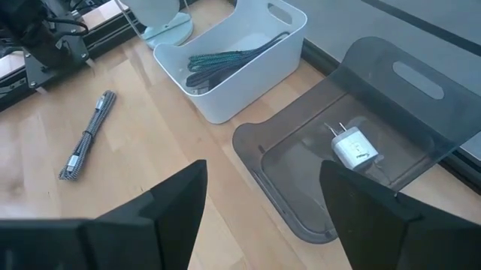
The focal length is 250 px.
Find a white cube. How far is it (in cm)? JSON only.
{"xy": [353, 147], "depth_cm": 27.0}
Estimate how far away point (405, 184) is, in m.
0.27
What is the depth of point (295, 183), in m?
0.30
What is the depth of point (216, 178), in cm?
32.8
